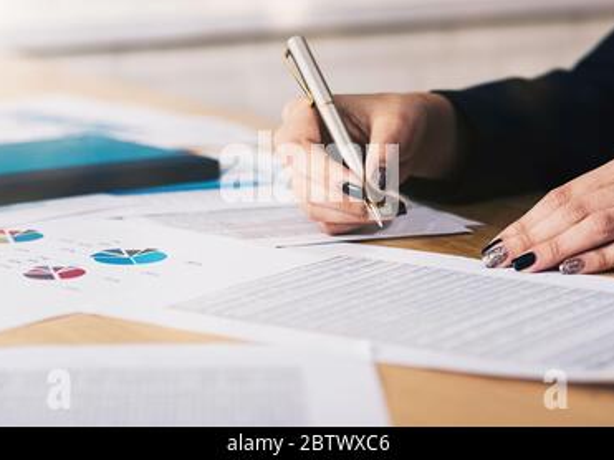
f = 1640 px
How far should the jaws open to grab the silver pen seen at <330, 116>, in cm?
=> 1.1 centimetres
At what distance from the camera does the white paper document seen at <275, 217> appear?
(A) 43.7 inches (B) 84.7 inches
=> (A) 43.7 inches
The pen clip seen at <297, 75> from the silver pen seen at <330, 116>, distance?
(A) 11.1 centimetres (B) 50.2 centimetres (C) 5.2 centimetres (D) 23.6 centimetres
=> (C) 5.2 centimetres
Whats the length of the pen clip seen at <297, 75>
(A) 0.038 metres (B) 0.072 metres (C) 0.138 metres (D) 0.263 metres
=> (A) 0.038 metres
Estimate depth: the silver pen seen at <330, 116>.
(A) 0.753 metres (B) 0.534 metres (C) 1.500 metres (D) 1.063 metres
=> (D) 1.063 metres
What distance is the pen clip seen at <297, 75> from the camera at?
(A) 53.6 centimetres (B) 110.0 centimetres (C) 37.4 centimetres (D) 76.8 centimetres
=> (B) 110.0 centimetres
